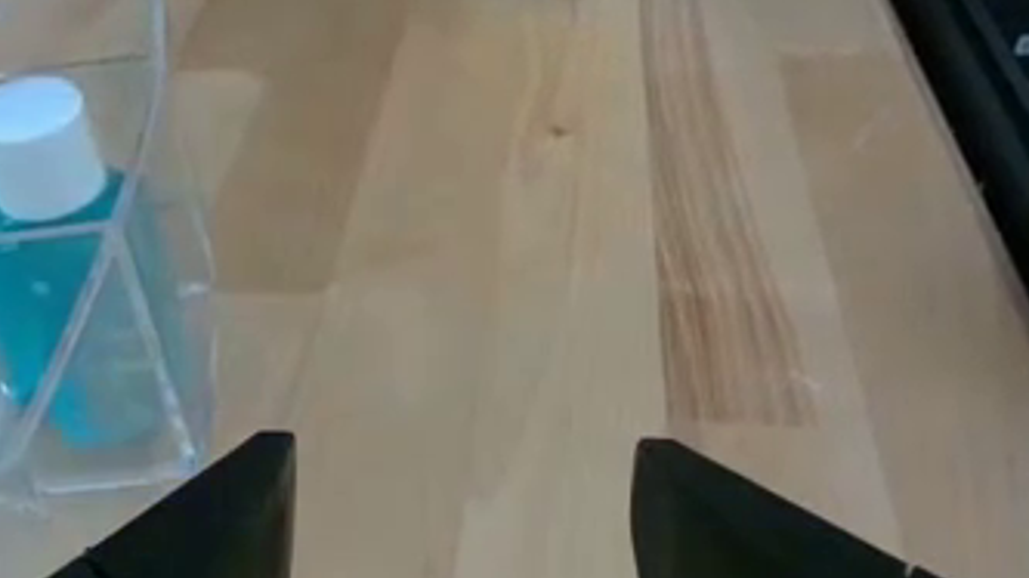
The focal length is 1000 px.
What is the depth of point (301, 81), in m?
0.39
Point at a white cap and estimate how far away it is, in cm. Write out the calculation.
Pixel: (32, 137)
Edges: (14, 80), (56, 216)
Size in the image = √((56 − 14)² + (216 − 80)²) = 142 px
Actual size ≈ 3.1 cm
Distance = focal length × actual size ÷ size in the image = 1000 × 3.1 ÷ 142 = 21.8 cm
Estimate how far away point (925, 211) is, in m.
0.29
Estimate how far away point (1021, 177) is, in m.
0.29
